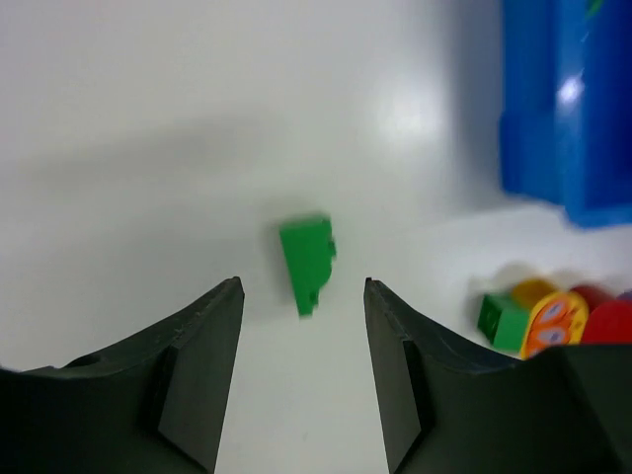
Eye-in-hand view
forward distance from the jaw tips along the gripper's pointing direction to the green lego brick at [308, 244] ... 76 millimetres
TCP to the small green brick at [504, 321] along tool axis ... 41 millimetres
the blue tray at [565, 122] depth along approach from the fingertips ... 71 millimetres
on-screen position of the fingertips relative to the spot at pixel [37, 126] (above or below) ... below
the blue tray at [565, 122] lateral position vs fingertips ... right 120 millimetres
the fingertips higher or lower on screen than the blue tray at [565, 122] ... lower
